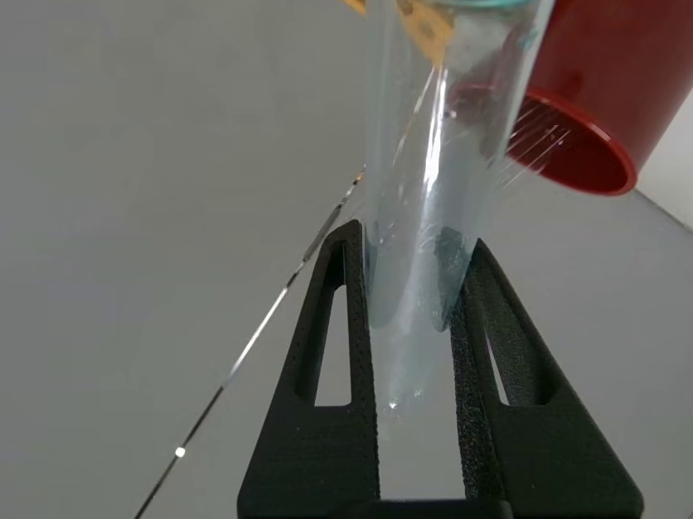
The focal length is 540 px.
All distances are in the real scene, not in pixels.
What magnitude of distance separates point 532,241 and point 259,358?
242 mm

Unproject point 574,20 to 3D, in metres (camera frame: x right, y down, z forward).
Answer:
(0.085, -0.089, 0.197)

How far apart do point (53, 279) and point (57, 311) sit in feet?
0.082

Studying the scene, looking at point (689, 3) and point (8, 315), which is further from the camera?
point (8, 315)

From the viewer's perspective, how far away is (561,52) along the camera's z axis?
194mm

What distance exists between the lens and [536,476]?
2.70 inches

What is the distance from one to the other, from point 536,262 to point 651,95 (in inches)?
10.13

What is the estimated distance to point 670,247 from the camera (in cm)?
44.9

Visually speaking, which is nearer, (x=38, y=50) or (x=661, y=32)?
(x=661, y=32)

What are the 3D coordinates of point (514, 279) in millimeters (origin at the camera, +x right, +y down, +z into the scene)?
(140, 17, 441)

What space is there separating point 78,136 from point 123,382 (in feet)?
0.621

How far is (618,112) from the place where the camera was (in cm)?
19.0

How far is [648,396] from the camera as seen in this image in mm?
463

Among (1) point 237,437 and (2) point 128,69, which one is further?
(1) point 237,437

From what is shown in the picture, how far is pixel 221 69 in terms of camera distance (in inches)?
15.79

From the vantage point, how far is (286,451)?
0.246 ft

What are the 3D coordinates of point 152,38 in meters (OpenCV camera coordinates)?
(-0.142, -0.162, 0.395)

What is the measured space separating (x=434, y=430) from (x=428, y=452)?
2.0cm

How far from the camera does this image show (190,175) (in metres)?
0.408

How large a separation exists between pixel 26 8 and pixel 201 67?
128mm

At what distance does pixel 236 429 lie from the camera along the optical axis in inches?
17.14
